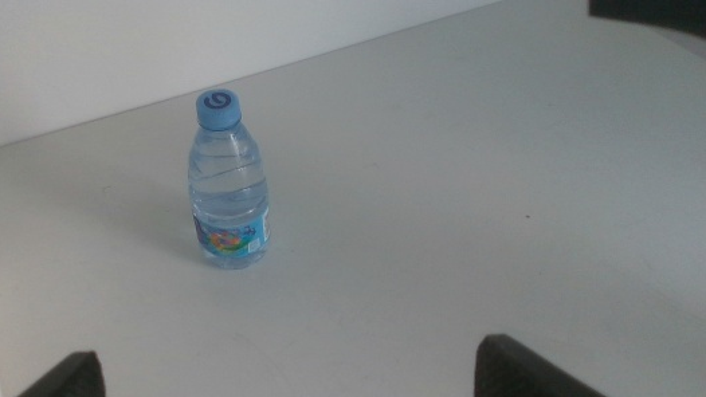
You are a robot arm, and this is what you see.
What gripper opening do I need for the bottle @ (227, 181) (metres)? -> Probably around 0.059 metres.
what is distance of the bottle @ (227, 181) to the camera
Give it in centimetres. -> It's about 45.9 centimetres away.
